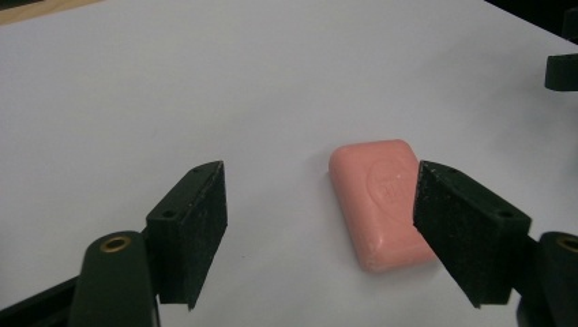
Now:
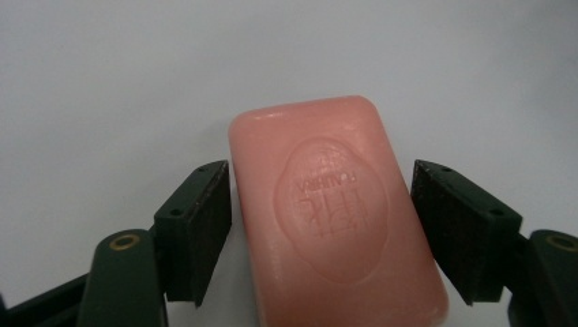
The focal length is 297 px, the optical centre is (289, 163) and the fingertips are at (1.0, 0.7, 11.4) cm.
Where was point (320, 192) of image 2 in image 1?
[388, 183]
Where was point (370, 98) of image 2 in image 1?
[405, 140]
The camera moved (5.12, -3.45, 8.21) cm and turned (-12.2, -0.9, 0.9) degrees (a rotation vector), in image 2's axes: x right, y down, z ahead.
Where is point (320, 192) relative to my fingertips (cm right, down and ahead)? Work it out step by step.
Match in image 1: (388, 183)
Lens distortion: small
Without the rotation = (388, 183) rotated by (12.2, 0.9, -0.9) degrees = (394, 118)
Disparity in x = 394 - 320 = 74 px
Pixels from centre = 394 - 289 = 105 px
Depth = (focal length * move right - pixels from centre * move ahead) / disparity = (297 * 5.12 - 105 * 8.21) / 74 = (1520.64 - 862.05) / 74 = 658.59 / 74 = 8.9 cm
Right of the camera = (x - centre x) * depth / focal length = (320 - 289) * 8.9 / 297 = 0.9 cm
Down from the camera = (y - centre y) * depth / focal length = (192 - 163) * 8.9 / 297 = 0.9 cm
Offset = (right, down, depth) - fingertips = (0.9, 0.9, 8.9) - (1.0, 0.7, 11.4) = (-0.1, 0.2, -2.5) cm
Is that point where the fingertips would close? yes
